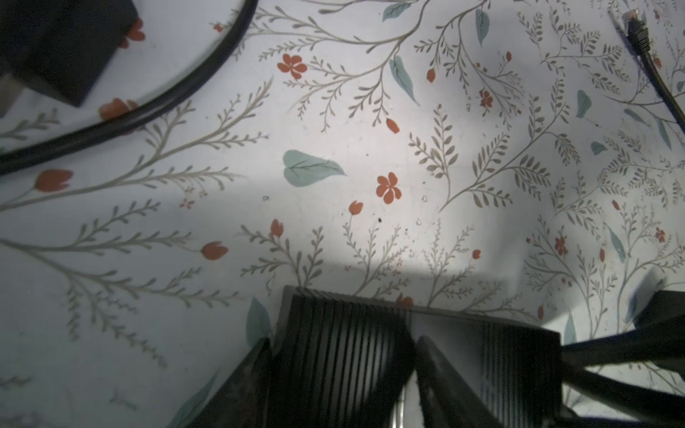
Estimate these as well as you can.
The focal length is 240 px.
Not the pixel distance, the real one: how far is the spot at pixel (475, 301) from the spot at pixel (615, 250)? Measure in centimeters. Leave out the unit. 15.3
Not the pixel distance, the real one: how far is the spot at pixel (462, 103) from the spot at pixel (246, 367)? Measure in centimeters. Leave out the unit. 18.6
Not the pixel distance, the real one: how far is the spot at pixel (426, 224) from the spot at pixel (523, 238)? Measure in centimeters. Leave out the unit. 7.8
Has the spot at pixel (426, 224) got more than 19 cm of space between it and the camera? No
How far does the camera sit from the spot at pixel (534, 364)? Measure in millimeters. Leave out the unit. 116
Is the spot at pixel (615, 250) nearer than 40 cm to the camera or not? Yes
